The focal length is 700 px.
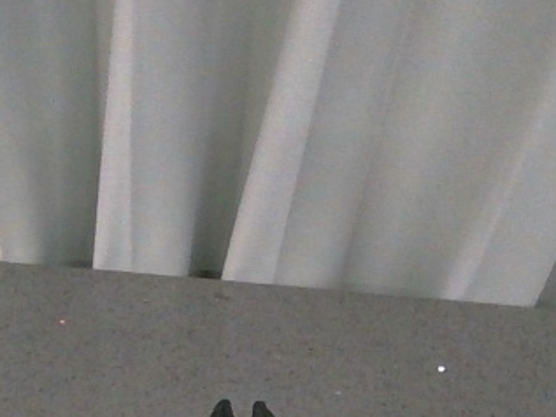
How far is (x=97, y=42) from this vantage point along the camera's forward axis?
534 mm

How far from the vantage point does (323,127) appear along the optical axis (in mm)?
562

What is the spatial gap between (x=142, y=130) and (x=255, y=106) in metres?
0.092

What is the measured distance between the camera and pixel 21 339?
1.734 ft

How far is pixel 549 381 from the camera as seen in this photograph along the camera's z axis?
571mm

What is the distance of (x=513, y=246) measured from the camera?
0.629 m

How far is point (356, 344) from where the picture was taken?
0.582 meters

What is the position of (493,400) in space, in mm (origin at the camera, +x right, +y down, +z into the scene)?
(160, 145, 542)

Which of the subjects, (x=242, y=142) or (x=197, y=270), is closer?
(x=242, y=142)

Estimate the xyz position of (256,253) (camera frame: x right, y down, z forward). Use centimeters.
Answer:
(-1.9, 3.9, 61.8)

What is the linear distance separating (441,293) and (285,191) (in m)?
0.190

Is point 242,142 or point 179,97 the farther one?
point 242,142

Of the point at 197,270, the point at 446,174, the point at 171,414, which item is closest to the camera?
the point at 171,414

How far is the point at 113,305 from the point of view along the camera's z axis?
1.919ft

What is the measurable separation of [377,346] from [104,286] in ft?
0.787

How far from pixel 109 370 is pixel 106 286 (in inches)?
4.44

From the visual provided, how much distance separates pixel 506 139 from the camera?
585mm

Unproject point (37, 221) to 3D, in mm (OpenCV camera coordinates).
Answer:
(-210, 10, 593)

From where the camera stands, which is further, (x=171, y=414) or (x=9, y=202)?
(x=9, y=202)

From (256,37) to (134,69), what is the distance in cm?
10.1

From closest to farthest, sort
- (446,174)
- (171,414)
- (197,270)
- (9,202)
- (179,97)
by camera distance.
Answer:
(171,414) < (179,97) < (9,202) < (446,174) < (197,270)

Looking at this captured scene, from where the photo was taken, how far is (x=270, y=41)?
0.537 meters

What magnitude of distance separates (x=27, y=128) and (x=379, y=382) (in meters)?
0.341
